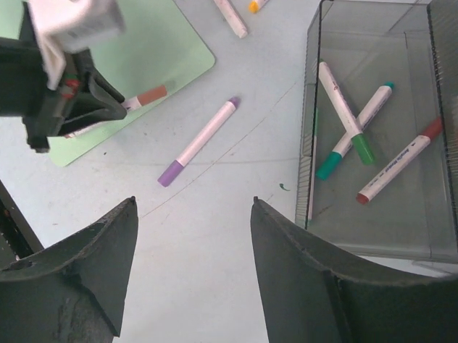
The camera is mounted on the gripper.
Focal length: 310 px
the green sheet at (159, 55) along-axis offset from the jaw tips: 24.8cm
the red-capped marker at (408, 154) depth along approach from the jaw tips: 12.4cm
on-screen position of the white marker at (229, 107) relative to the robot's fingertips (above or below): above
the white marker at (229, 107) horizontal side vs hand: right
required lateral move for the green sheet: left
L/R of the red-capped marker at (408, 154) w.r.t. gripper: right
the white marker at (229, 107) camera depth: 33.9cm
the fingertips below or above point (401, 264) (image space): above
